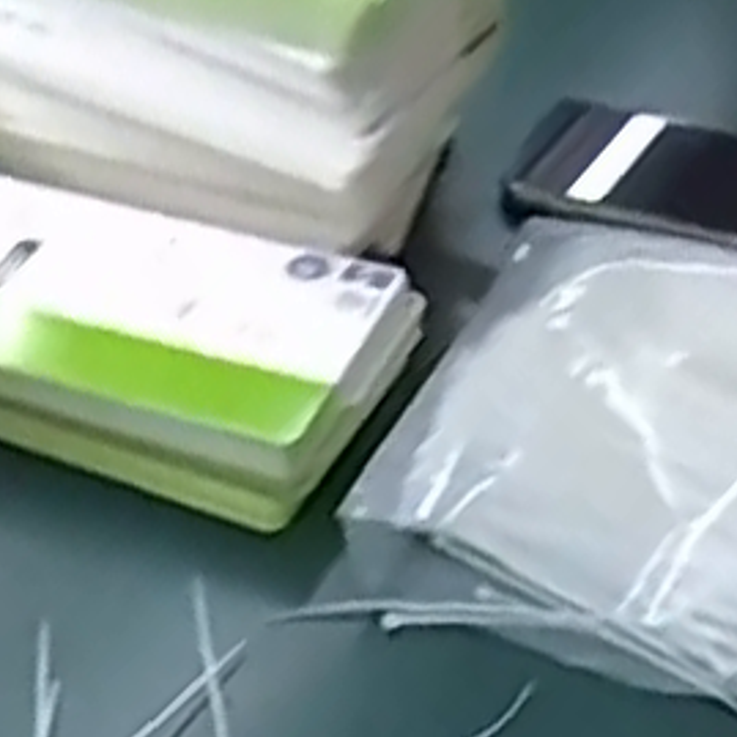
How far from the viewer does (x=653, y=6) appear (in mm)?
1154

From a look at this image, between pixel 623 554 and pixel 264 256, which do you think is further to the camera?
pixel 264 256

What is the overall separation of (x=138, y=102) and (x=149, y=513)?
156mm

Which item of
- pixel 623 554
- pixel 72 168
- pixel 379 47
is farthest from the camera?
pixel 72 168

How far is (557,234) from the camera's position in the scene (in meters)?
0.653

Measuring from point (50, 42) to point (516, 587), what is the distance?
0.270m

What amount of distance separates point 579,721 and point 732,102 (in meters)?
0.723

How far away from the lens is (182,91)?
612 millimetres

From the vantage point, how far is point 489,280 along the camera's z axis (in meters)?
0.642

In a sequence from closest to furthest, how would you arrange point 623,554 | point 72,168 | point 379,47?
point 623,554
point 379,47
point 72,168

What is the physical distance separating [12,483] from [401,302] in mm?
150

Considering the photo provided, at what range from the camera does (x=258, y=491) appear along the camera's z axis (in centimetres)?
53.8

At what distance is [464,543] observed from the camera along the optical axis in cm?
53.2

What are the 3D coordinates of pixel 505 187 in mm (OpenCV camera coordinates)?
(54, -71, 686)

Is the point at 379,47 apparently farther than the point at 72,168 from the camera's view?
No

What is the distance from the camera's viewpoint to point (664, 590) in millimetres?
506

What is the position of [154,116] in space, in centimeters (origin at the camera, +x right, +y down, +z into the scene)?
(-7.8, -9.1, 62.2)

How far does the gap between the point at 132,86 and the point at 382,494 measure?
18.8cm

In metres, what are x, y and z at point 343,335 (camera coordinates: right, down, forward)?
(-0.008, -0.011, 0.565)

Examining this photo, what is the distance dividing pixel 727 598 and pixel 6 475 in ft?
0.815

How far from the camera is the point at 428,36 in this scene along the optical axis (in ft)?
1.908

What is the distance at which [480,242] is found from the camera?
66.9 centimetres
